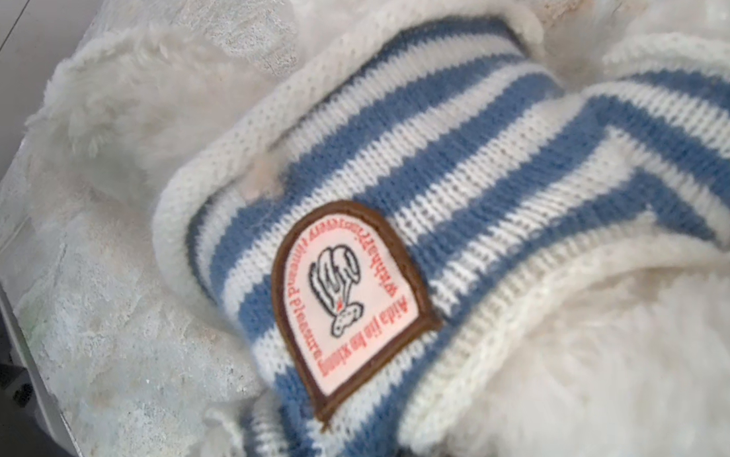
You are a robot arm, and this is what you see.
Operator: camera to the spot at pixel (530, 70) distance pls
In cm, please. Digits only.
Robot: 10.6
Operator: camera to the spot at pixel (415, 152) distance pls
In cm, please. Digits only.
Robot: 9.5
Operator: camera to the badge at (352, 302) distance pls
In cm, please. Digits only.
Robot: 8.8
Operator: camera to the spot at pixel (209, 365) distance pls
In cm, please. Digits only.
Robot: 25.3
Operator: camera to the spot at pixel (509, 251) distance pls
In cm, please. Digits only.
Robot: 8.0
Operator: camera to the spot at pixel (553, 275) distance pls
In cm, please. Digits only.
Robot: 7.5
